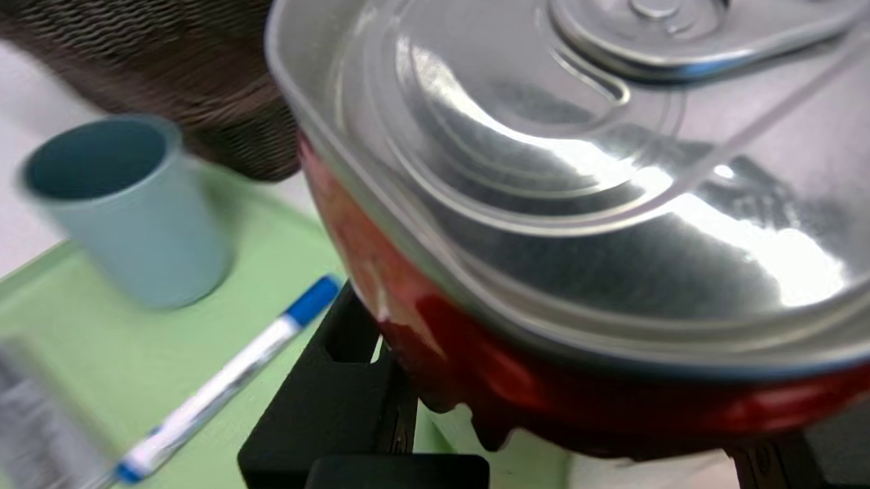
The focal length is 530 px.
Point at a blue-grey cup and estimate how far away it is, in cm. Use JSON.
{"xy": [108, 177], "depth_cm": 30.7}
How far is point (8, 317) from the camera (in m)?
0.328
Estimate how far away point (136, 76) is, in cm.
49.0
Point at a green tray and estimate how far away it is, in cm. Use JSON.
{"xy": [127, 357], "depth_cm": 31.4}
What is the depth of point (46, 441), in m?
0.269
